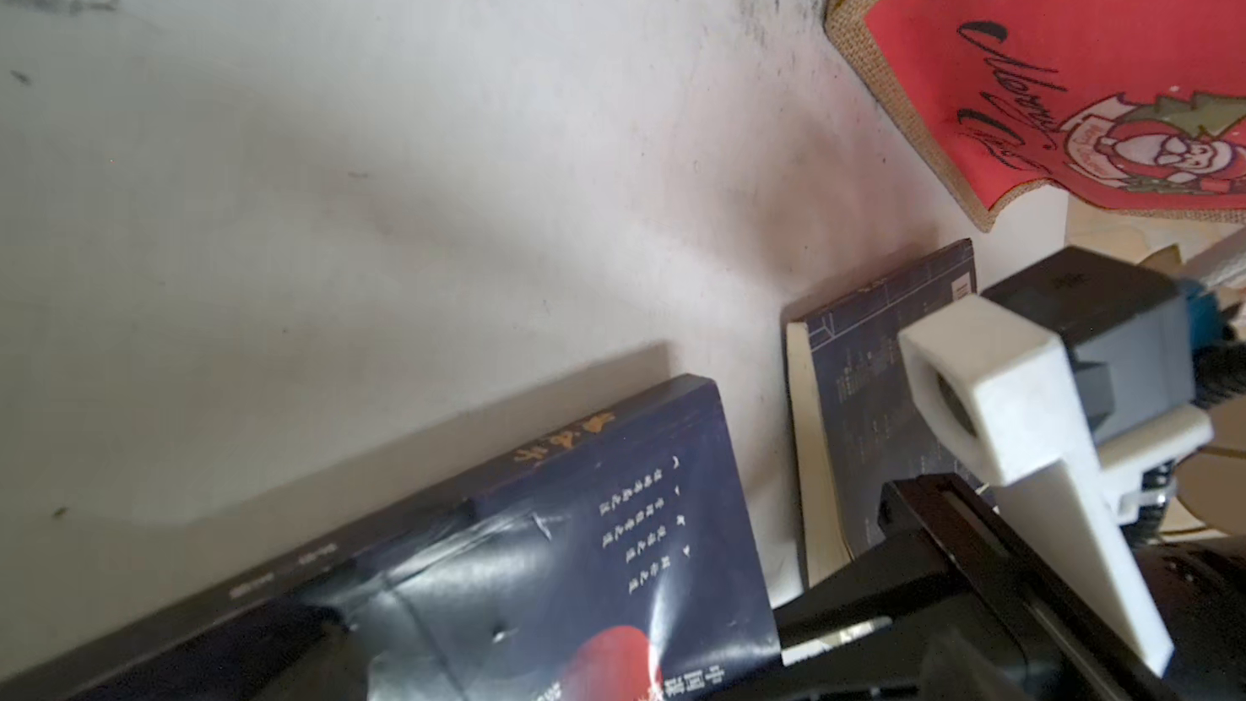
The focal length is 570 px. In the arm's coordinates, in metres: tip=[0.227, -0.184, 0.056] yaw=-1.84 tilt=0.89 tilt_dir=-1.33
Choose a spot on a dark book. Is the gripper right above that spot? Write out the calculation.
Dark book: at (445, 679)
Spot straight below the gripper: (529, 596)
Offset right in the image ~ -0.018 m
Offset up in the image ~ -0.010 m
Image right, in the arm's axes = (cos(yaw), sin(yaw)) = (cos(-1.84), sin(-1.84)) = (-0.266, -0.964)
Image up, in the arm's axes = (-sin(yaw), cos(yaw)) = (0.964, -0.266)
Move = offset right * image right + offset up * image up = -0.018 * (-0.266, -0.964) + (-0.010) * (0.964, -0.266) = (-0.005, 0.020) m
Target = tip + move = (0.227, -0.184) + (-0.005, 0.020) = (0.222, -0.164) m
Length of the move = sqrt((-0.005)**2 + 0.020**2) = 0.021 m
Lined up (within 0.02 m)? 0.021 >= 0.02, so no
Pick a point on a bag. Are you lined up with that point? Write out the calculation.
Bag: at (1160, 28)
Spot straight below the gripper: (529, 596)
Offset right in the image ~ 0.197 m
Offset up in the image ~ 0.142 m
Image right, in the arm's axes = (cos(yaw), sin(yaw)) = (cos(-1.84), sin(-1.84)) = (-0.266, -0.964)
Image up, in the arm's axes = (-sin(yaw), cos(yaw)) = (0.964, -0.266)
Move = offset right * image right + offset up * image up = 0.197 * (-0.266, -0.964) + 0.142 * (0.964, -0.266) = (0.084, -0.228) m
Target = tip + move = (0.227, -0.184) + (0.084, -0.228) = (0.311, -0.412) m
Length of the move = sqrt(0.084**2 + (-0.228)**2) = 0.243 m
Lined up (within 0.02 m)? 0.243 >= 0.02, so no
